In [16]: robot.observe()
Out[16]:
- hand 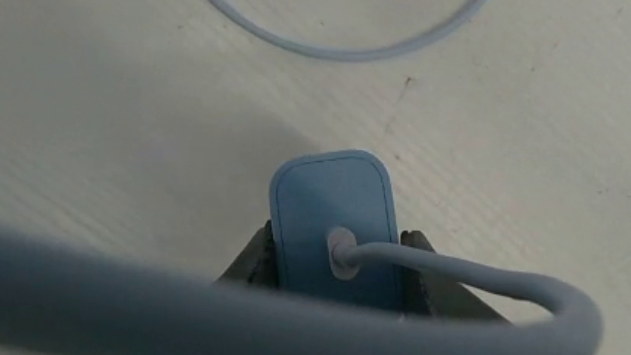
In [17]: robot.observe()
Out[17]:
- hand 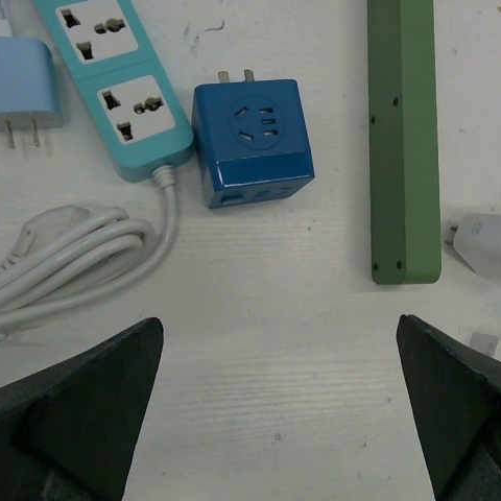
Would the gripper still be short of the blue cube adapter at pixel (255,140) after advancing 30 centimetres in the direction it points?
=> no
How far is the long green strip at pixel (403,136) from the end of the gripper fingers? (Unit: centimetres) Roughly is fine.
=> 17 centimetres
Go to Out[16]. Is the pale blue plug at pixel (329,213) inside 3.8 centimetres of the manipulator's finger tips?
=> yes
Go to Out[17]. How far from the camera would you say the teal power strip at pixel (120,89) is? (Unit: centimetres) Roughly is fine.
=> 23 centimetres
